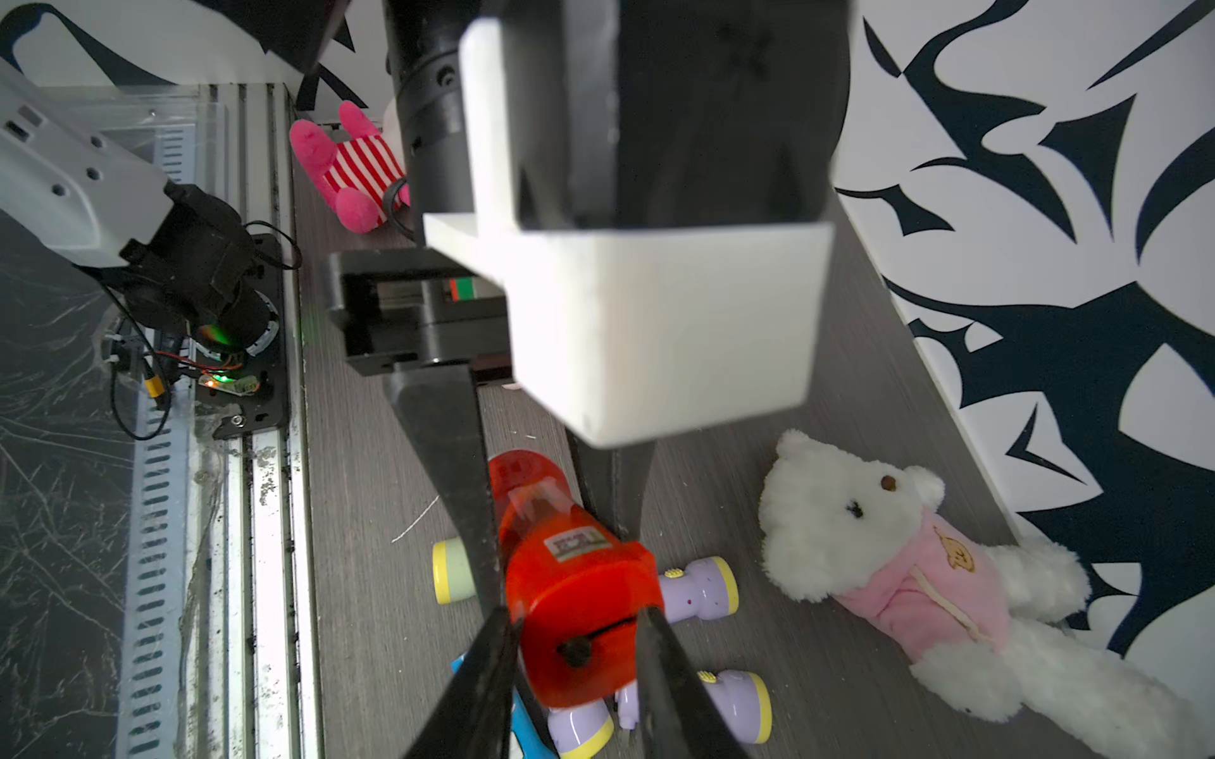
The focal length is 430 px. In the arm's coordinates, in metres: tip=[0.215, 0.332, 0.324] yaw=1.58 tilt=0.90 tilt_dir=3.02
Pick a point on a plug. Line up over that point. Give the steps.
Plug: pixel (576, 650)
Spot straight below the gripper: (584, 623)
Gap right in the image ≈ -0.001 m
Gap up in the image ≈ -0.005 m
Image right, in the arm's axes = (cos(yaw), sin(yaw)) = (cos(1.58), sin(1.58)) = (-0.009, 1.000)
Image up, in the arm's axes = (-sin(yaw), cos(yaw)) = (-1.000, -0.009)
Move = gap right × image right + gap up × image up = -0.001 × (-0.009, 1.000) + (-0.005) × (-1.000, -0.009) = (0.005, -0.001) m
Target = tip + move = (0.215, 0.332) + (0.005, -0.001) = (0.220, 0.331) m
Length of the move = √(0.005² + (-0.001)²) = 0.005 m
Lined up to begin with (within 0.02 m)? 0.005 < 0.02, so yes
